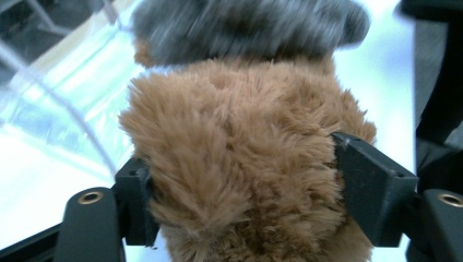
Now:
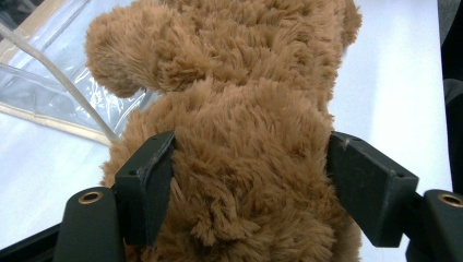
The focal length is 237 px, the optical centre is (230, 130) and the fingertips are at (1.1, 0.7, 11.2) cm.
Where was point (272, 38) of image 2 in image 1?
[255, 120]
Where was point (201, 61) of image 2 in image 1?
[209, 129]
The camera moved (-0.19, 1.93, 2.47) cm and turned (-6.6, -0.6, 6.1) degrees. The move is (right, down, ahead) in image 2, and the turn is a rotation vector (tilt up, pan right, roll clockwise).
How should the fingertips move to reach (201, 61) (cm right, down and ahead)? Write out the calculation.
Same point in image 1: (209, 129)
Lens distortion: small
Corrected for the turn = (209, 129) rotated by (6.6, 0.6, -6.1) degrees = (210, 104)
Shift in y = 104 - 61 = 43 px
Pixels from centre = 104 - 130 = -26 px
Depth = (focal length × move down - pixels from centre × move ahead) / shift = (237 × 1.93 - (-26) × 2.47) / 43 = (457.41 - (-64.22)) / 43 = 521.63 / 43 = 12.1 cm
Right of the camera = (x - centre x) × depth / focal length = (201 - 230) × 12.1 / 237 = -1.5 cm
Down from the camera = (y - centre y) × depth / focal length = (61 - 130) × 12.1 / 237 = -3.5 cm
From the fingertips = (right, down, depth) - fingertips = (-1.5, -3.5, 12.1) - (1.1, 0.7, 11.2) = (-2.6, -4.2, 0.9) cm
Would closing now pinch that exact spot? no
